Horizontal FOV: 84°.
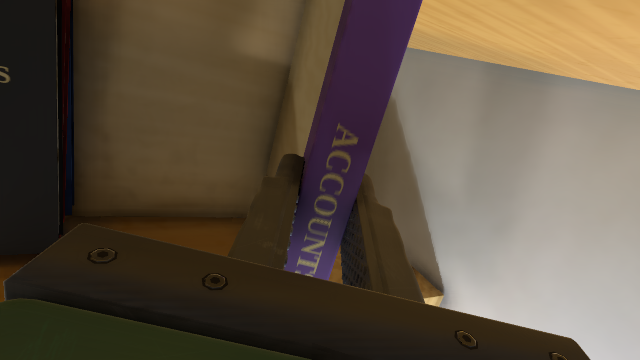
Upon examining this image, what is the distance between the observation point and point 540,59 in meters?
0.47

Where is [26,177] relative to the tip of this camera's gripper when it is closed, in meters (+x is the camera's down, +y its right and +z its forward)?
(-0.004, -0.214, 0.071)

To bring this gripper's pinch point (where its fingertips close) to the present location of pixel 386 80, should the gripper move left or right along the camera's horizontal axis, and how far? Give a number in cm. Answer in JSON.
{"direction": "right", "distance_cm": 2.3}

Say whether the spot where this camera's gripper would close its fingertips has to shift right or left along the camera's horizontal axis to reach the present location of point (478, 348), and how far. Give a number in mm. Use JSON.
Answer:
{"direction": "right", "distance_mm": 30}

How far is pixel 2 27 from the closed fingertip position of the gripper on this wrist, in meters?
0.22

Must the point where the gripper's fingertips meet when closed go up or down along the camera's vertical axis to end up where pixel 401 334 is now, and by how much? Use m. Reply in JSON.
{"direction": "down", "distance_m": 0.027}

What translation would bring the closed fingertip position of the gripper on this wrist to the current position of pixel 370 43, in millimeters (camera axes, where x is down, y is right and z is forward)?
(-50, 17, -62)

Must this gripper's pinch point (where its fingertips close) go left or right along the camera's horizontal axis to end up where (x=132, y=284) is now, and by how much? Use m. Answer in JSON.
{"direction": "left", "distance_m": 0.033}

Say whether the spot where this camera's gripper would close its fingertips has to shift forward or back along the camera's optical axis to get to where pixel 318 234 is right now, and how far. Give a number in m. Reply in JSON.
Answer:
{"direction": "back", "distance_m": 0.035}

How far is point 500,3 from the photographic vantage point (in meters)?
0.26

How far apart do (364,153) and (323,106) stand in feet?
0.08

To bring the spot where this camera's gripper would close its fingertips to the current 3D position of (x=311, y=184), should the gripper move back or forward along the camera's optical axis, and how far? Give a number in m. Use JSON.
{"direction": "back", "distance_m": 0.043}

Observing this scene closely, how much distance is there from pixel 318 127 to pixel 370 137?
0.067ft

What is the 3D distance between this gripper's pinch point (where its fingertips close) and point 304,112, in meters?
0.18

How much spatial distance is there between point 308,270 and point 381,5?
109 millimetres

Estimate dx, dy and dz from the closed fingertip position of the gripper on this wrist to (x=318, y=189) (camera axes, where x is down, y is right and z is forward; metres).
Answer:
(0.002, -0.002, -0.042)

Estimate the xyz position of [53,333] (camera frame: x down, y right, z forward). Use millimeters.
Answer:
(21, -36, 48)

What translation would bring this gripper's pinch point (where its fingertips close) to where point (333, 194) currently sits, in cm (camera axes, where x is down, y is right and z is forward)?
(0.4, 0.4, -4.1)

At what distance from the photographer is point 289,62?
389 mm

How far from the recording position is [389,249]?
0.12 meters
